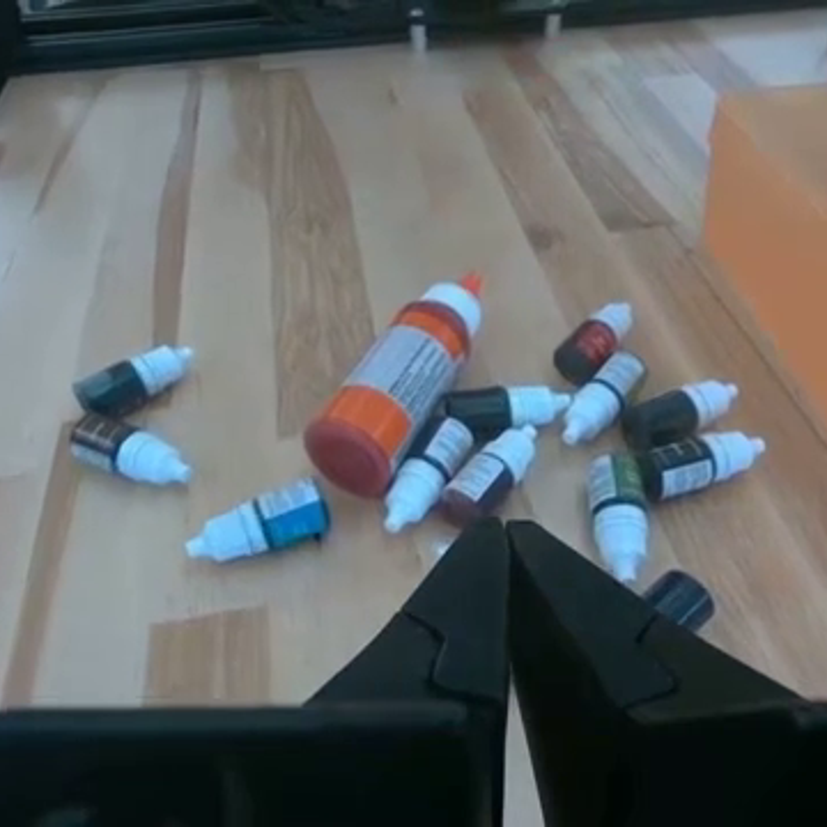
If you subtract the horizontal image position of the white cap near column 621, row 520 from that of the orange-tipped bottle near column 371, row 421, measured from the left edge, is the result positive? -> no
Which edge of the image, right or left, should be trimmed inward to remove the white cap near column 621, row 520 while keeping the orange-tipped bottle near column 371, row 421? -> right
